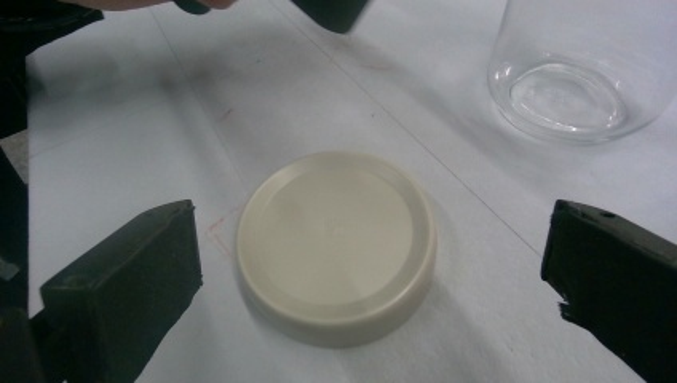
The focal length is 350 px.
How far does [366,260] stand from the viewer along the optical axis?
0.13 m

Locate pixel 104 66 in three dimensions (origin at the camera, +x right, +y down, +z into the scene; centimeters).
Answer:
(-17.5, -9.4, 25.8)

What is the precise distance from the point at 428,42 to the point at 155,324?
0.785 feet

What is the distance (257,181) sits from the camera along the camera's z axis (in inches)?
7.16

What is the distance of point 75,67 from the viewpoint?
0.26 metres

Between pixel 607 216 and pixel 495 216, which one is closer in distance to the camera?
pixel 607 216

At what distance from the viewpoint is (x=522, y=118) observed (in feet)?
0.62

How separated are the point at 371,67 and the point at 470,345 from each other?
175 millimetres

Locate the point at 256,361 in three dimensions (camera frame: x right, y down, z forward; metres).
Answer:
(-0.031, 0.064, 0.131)

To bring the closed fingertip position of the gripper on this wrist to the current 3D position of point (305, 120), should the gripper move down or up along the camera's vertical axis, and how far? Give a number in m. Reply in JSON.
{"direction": "up", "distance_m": 0.048}

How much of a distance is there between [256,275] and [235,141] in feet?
0.32

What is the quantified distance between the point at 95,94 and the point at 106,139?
0.05 metres

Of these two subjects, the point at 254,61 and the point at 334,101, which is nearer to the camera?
the point at 334,101

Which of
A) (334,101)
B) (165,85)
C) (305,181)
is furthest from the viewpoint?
(165,85)

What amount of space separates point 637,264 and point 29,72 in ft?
1.20

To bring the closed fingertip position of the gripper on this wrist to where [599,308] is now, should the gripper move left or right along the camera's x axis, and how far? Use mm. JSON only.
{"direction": "right", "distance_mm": 45}

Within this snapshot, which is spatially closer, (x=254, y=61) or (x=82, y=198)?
(x=82, y=198)

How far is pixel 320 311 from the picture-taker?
12.3 cm

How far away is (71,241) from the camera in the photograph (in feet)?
0.56

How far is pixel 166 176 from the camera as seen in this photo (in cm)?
19.0

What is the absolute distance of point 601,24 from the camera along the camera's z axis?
234 mm

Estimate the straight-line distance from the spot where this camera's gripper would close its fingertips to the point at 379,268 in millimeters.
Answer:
28

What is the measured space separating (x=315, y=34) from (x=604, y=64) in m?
0.19

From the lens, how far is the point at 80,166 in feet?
0.66

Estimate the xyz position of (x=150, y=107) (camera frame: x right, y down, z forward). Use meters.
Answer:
(-0.122, -0.055, 0.226)

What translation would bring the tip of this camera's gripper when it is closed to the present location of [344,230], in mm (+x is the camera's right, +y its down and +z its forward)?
(-6, 9, 27)

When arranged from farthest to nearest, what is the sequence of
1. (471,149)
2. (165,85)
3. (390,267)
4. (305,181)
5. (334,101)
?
1. (165,85)
2. (334,101)
3. (471,149)
4. (305,181)
5. (390,267)
